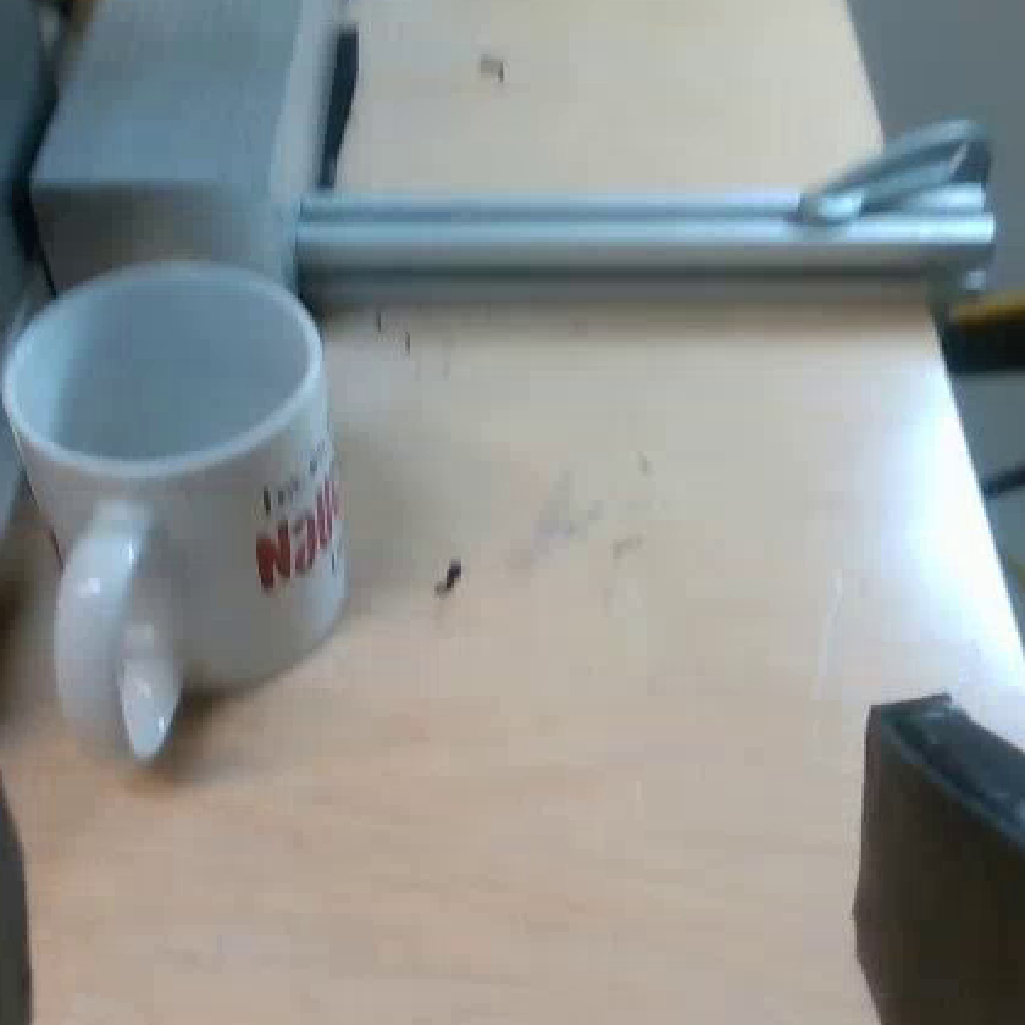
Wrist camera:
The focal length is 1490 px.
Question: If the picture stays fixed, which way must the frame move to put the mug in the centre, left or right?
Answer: left

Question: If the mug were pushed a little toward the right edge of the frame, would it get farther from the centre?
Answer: no

